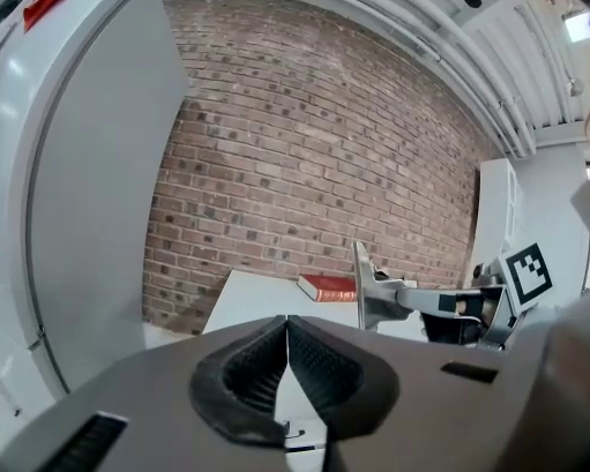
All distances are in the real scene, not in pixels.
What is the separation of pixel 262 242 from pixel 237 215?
161 millimetres

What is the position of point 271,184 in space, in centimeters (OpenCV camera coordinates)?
(-9.8, -22.4, 72.3)

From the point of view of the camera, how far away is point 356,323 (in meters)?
0.507

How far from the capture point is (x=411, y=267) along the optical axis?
978 millimetres

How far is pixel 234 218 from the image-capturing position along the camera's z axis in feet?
2.304

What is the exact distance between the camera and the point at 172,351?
5.8 centimetres

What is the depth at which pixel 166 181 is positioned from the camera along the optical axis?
2.006 ft

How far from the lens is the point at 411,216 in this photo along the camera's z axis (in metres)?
0.932

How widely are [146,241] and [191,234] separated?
0.221 metres

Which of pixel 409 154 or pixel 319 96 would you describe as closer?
pixel 319 96

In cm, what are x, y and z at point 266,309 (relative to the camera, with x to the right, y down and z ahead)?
(-8.1, 21.3, 47.3)

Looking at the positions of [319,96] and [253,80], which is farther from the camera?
[319,96]

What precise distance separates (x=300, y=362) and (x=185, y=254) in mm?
746

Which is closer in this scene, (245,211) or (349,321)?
(349,321)

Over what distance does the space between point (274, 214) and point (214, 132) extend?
44.8cm

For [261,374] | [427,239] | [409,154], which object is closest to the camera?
[261,374]

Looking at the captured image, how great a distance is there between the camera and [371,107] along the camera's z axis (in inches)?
31.34

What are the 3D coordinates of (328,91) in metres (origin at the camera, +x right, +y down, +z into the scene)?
(0.181, -0.734, 0.731)

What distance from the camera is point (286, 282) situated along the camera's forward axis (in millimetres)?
752

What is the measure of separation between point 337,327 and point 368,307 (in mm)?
160

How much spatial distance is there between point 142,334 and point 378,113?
1.653 meters

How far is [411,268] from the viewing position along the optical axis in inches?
38.53

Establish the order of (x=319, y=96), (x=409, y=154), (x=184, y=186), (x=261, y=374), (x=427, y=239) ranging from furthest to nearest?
(x=427, y=239)
(x=409, y=154)
(x=319, y=96)
(x=184, y=186)
(x=261, y=374)
